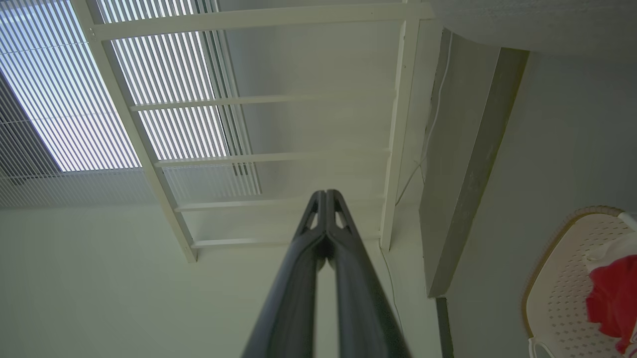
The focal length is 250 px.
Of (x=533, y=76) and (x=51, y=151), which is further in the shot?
(x=51, y=151)

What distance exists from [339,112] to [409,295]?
815 millimetres

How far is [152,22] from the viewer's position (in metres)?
0.633

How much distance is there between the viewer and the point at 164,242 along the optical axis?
1116mm

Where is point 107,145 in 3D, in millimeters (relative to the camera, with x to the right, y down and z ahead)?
(-945, -149, 1055)

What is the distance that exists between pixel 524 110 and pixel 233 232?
1087 millimetres

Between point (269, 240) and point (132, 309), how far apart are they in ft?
2.207

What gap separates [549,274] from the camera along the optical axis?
0.388 m

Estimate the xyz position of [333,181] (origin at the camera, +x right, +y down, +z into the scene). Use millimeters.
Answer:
(67, 13, 1129)

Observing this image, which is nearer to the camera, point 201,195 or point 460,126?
point 460,126

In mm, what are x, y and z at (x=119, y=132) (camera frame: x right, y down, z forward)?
(-863, -200, 1022)

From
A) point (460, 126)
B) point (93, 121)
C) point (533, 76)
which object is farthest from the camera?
point (93, 121)

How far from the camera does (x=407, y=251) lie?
1.048 meters

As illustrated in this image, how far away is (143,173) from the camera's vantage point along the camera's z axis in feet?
3.676

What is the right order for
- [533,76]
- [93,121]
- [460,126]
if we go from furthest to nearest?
[93,121]
[460,126]
[533,76]

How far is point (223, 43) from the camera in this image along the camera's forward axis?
2.427 ft

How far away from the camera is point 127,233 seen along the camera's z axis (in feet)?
3.731

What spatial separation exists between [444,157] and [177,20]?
0.903 meters

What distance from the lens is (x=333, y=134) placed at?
1050mm

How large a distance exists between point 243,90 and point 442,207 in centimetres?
84.4

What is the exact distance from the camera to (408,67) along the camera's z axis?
67.5cm

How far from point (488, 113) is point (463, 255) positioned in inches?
20.43

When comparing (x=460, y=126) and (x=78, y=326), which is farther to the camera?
(x=78, y=326)
